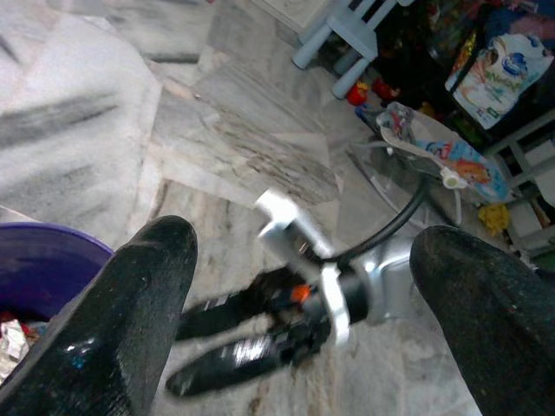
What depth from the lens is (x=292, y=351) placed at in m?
0.217

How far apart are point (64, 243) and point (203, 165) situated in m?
0.615

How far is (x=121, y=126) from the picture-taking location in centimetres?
97.1

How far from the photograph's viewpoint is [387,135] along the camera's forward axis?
1.562 meters

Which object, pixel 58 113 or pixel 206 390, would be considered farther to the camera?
pixel 58 113

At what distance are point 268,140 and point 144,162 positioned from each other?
0.516m

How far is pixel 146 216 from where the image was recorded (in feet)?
2.927

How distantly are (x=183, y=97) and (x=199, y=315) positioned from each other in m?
1.055

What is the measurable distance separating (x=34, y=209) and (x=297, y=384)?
75.8 cm

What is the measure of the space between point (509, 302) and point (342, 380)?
1.074 metres

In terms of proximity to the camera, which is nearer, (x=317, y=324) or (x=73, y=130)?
(x=317, y=324)

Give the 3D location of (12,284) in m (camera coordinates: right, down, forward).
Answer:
(-0.419, 0.118, 0.541)

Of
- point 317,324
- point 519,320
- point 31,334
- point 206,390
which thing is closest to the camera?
point 519,320

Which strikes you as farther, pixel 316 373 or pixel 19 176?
pixel 316 373

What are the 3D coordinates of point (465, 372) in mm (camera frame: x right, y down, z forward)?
(41, 37, 79)

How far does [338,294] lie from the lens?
237 millimetres

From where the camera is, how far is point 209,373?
18.7 cm

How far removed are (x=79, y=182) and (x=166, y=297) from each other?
89.0cm

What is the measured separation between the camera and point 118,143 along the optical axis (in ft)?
3.077

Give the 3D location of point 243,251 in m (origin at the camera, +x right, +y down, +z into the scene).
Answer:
(-0.113, 0.125, 1.019)

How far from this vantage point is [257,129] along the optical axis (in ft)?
4.345

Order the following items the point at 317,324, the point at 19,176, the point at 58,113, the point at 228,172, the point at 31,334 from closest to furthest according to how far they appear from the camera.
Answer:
1. the point at 317,324
2. the point at 31,334
3. the point at 19,176
4. the point at 58,113
5. the point at 228,172

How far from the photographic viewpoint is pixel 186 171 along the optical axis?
1033mm
